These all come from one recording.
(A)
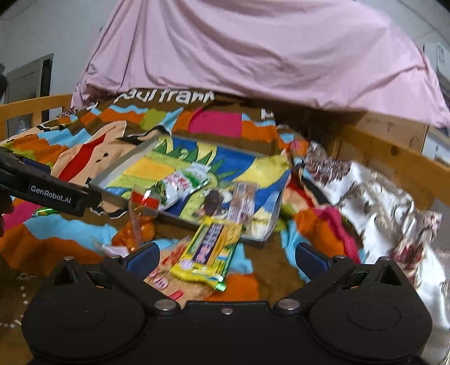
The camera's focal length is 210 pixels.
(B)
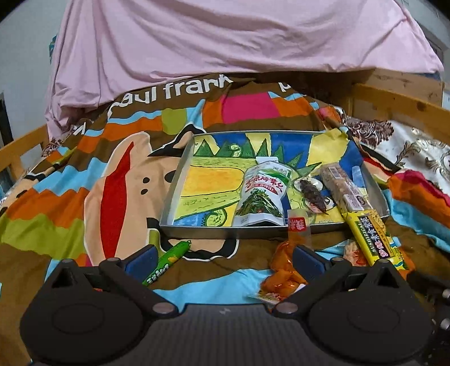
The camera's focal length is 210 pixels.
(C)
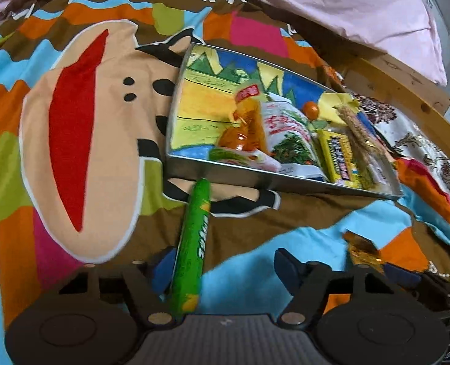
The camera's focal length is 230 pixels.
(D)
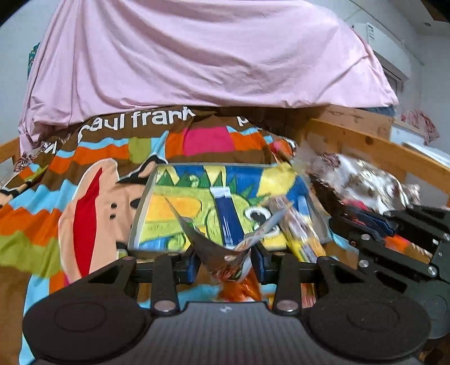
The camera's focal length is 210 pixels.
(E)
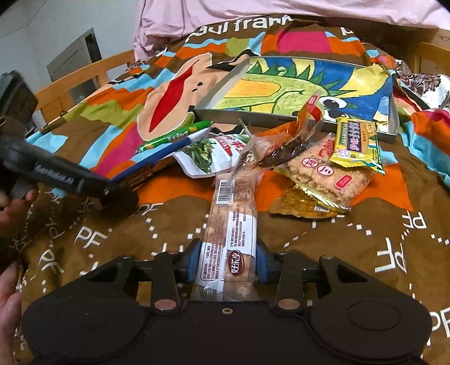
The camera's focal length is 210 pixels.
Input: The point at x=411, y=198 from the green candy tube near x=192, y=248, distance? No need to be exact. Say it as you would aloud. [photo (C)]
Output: Thirty-nine centimetres
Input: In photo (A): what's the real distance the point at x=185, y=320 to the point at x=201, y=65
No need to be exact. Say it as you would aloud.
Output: Eighty centimetres
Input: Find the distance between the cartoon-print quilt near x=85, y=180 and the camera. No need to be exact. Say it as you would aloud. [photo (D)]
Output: Forty centimetres
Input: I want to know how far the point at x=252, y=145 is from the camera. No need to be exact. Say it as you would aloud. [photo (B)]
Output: Forty-six centimetres
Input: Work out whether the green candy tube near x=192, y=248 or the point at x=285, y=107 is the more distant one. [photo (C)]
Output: The point at x=285, y=107
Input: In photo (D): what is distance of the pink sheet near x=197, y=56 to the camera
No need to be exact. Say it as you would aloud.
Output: Fifty-nine centimetres
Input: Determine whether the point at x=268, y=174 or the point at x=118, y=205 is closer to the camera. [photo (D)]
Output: The point at x=118, y=205
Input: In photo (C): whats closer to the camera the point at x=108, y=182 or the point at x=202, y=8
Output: The point at x=108, y=182
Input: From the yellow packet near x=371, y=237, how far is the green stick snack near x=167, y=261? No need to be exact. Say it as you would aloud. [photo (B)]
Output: Twenty-six centimetres
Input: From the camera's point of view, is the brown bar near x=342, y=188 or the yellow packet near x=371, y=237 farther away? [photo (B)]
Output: The brown bar
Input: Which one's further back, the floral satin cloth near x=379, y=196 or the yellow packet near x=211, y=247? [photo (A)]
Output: The floral satin cloth
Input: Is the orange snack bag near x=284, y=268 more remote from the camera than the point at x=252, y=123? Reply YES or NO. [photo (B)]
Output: NO
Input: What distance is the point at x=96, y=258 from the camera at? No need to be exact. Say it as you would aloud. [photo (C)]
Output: Thirteen centimetres
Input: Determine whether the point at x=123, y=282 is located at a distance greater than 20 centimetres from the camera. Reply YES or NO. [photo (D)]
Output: NO
